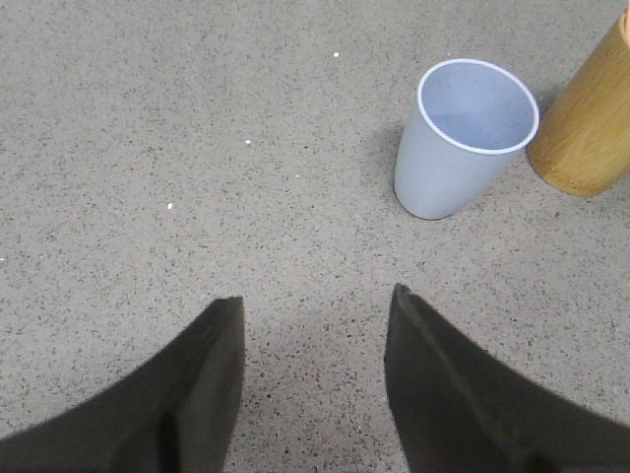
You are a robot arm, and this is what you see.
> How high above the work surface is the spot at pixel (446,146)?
10.1 centimetres.
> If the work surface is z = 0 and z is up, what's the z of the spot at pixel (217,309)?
21.8 centimetres.
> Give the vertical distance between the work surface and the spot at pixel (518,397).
25.0 centimetres.
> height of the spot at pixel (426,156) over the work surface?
8.3 centimetres.
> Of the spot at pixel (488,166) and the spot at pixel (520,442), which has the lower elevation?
The spot at pixel (488,166).
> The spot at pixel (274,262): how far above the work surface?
0.0 centimetres.
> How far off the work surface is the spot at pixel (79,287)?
0.0 centimetres.
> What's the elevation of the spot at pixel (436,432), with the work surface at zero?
23.1 centimetres.
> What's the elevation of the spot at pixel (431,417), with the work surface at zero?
23.0 centimetres.
